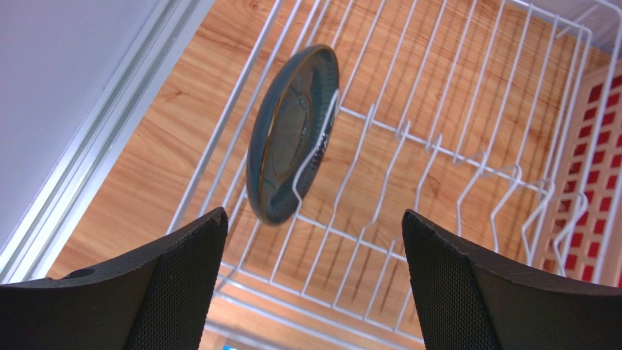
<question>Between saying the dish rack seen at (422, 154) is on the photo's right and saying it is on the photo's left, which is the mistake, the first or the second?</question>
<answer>The second</answer>
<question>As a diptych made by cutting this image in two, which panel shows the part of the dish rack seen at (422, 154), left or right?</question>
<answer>Right</answer>
